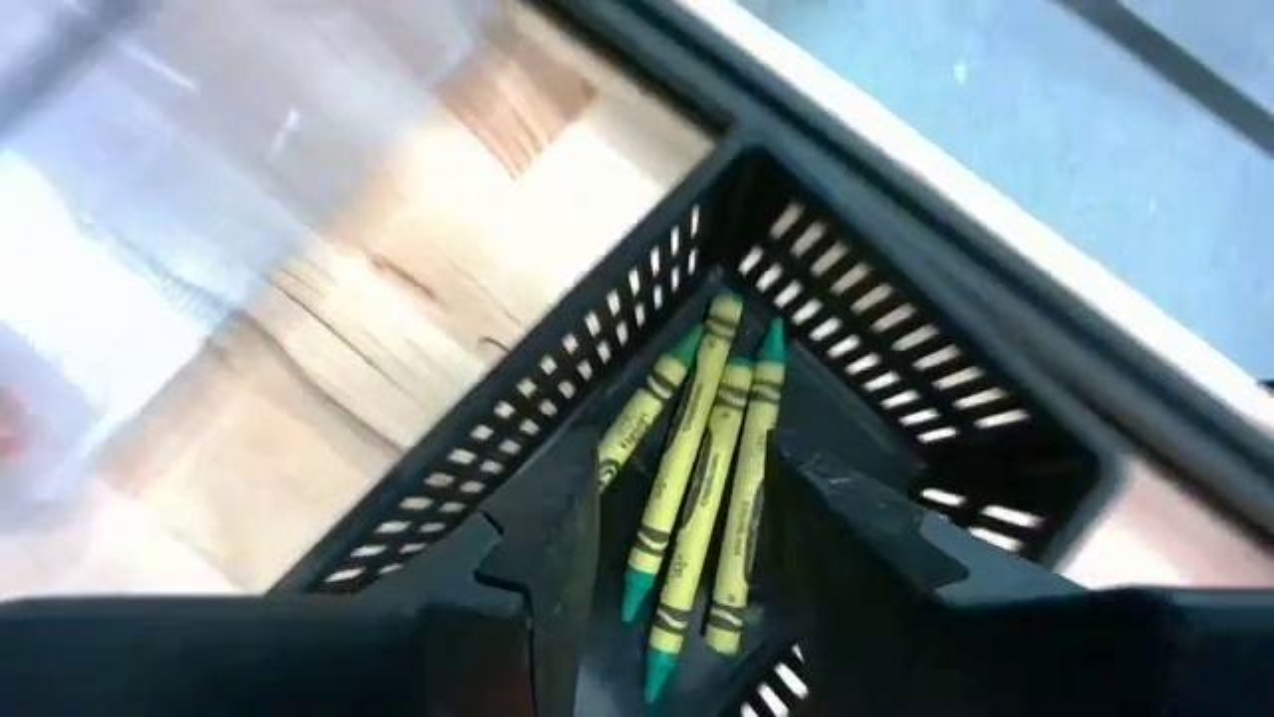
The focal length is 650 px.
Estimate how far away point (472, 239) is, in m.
0.191
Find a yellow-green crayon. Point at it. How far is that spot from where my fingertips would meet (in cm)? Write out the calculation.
Where the fingertips would meet: pixel (693, 465), depth ≈ 10.9 cm
Yellow-green crayon: pixel (723, 634), depth ≈ 16.7 cm
Forward = object depth − fingertip depth = 16.7 − 10.9 = 5.8 cm
Right of the fingertips ≈ 1.4 cm
Down from the fingertips ≈ 5.4 cm
Total distance = √(forward² + right² + down²) = √(5.8² + 1.4² + 5.4²) = 8.0 cm
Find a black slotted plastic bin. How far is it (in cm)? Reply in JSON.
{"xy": [912, 397], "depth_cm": 16.9}
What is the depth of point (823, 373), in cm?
18.6
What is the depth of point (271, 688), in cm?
3.4
